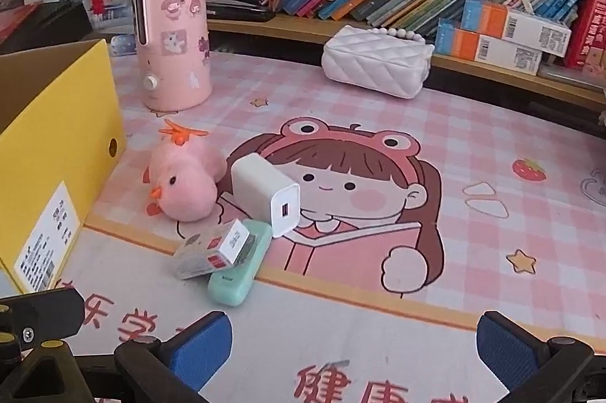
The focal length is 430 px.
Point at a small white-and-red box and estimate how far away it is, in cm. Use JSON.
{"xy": [214, 251], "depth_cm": 24.5}
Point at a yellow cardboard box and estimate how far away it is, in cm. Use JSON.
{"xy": [27, 191], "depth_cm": 21.7}
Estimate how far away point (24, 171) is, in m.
0.213
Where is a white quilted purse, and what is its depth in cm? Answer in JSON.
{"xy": [376, 61], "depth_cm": 46.9}
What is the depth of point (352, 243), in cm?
31.7
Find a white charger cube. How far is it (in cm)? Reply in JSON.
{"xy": [265, 194], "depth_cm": 29.0}
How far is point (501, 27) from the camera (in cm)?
49.2
